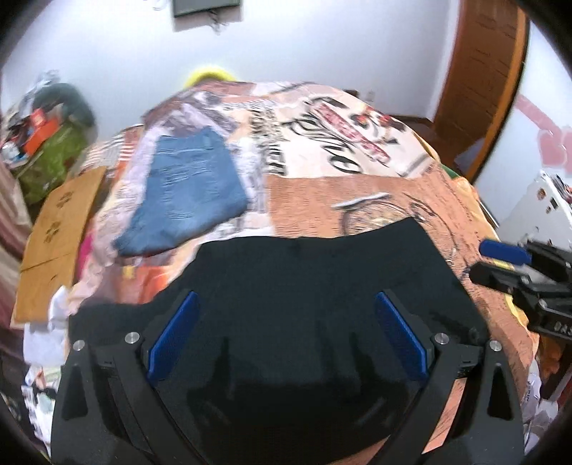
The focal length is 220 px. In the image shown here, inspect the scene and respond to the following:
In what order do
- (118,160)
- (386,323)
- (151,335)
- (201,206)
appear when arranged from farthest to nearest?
(118,160)
(201,206)
(386,323)
(151,335)

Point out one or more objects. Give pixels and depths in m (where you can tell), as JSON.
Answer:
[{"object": "wooden door", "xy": [483, 72]}, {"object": "brown cardboard sheet", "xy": [54, 222]}, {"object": "printed bedspread", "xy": [358, 150], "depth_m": 0.418}]

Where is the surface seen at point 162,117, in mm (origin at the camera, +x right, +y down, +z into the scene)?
(-377, -345, 523)

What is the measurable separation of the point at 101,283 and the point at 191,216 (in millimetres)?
193

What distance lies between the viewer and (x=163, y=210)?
34.6cm

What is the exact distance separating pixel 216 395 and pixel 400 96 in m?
2.30

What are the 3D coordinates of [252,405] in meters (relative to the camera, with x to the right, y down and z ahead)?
(-0.027, 0.137, 0.132)

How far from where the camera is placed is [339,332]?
0.18 m

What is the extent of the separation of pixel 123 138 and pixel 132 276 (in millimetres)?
756

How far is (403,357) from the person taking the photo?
0.237ft

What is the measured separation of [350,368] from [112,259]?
0.36 meters

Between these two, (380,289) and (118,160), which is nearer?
(380,289)

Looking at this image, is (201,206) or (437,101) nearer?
(201,206)

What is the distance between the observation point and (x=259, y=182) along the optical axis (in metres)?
0.35

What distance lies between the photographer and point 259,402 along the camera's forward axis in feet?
0.44

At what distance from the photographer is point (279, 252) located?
0.24 meters

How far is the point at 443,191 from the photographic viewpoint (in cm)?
37.9

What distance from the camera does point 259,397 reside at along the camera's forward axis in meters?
0.14
